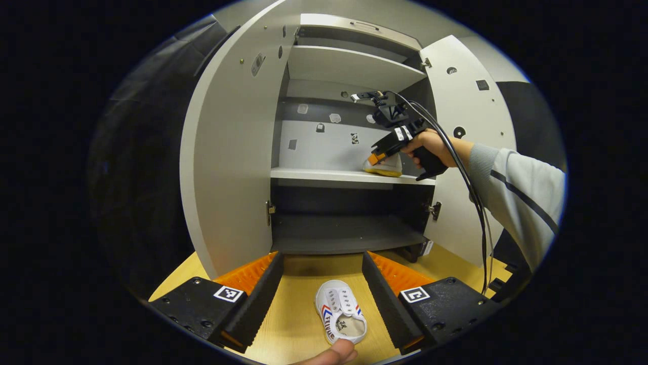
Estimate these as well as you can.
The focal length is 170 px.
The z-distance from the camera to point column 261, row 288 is 3.2in.
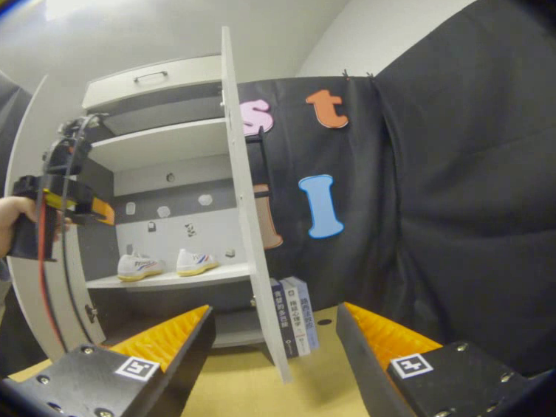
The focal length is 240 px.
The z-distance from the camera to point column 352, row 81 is 47.0in.
